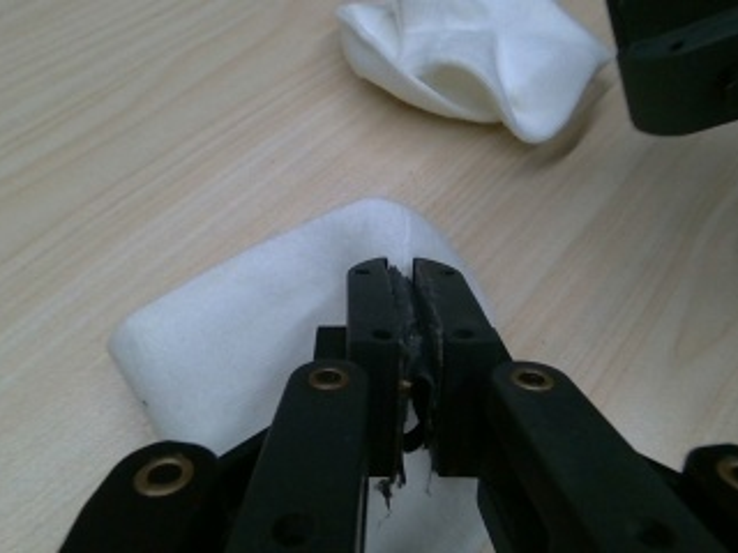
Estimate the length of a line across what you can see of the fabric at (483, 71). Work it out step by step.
Physical span ≈ 8.9 cm
Edges: (354, 71), (596, 71)
Span in pixels = 596 − 354 = 242 px
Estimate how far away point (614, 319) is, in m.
0.148
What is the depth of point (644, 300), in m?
0.152
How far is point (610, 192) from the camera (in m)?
0.174
